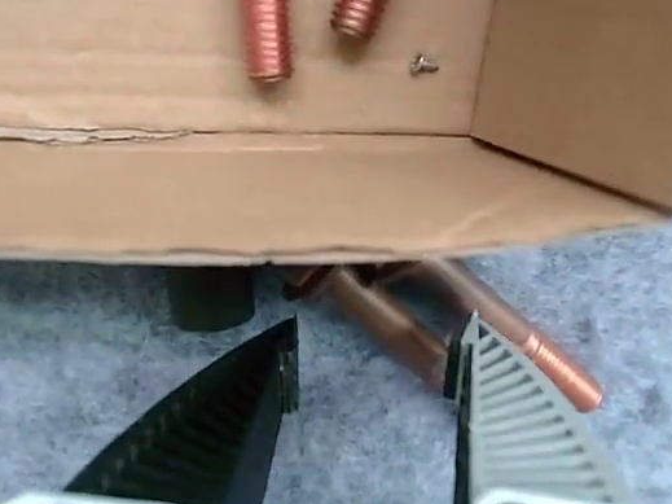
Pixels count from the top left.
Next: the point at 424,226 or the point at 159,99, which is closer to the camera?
the point at 424,226
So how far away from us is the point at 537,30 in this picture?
9.0 centimeters
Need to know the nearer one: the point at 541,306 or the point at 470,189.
the point at 470,189
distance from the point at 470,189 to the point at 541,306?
5.8 centimeters
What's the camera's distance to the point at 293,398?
11.9 centimeters
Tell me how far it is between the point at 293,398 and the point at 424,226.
6.3 centimeters
